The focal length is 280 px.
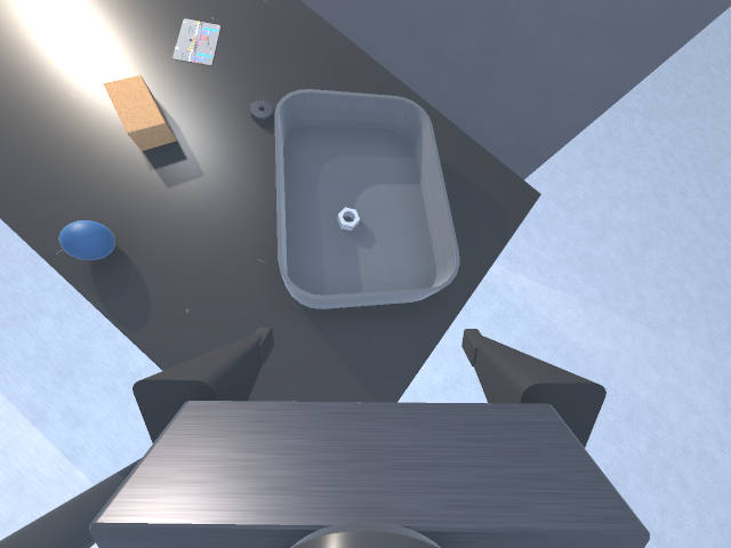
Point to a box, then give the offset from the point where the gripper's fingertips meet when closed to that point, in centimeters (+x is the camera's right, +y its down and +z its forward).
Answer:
(139, 112), offset (-27.9, -23.5, 18.2)

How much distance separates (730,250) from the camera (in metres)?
1.526

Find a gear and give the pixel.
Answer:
[262,112]

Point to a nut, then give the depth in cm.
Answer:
(348,214), 37.6 cm

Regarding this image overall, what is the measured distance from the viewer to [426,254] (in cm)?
38.7

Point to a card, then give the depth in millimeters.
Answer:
(197, 42), 423 millimeters

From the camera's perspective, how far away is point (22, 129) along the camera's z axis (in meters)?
0.340

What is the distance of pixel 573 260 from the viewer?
1.313m

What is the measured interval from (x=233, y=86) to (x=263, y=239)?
0.827 ft

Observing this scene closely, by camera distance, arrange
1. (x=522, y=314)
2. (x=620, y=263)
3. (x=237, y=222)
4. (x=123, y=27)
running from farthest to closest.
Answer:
(x=620, y=263) > (x=522, y=314) > (x=123, y=27) > (x=237, y=222)

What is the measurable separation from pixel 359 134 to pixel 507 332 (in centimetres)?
104.3

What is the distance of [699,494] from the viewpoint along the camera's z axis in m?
1.094

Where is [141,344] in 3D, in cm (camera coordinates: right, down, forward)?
(-24.2, 7.6, 29.8)

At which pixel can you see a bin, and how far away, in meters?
[371,179], 0.406 meters

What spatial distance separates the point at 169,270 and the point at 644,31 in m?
0.799

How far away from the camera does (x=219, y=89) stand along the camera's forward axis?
407 mm

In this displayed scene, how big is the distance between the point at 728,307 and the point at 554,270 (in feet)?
3.258

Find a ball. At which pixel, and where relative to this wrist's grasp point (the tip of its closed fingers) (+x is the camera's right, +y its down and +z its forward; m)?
[87,240], offset (-0.285, -0.071, 0.124)

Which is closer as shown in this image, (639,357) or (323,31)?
(323,31)

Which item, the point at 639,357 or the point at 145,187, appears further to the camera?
the point at 639,357

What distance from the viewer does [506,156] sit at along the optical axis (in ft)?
2.466

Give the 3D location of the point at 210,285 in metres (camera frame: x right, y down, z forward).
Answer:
(-0.183, 0.014, 0.327)

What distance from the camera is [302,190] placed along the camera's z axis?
0.381 m
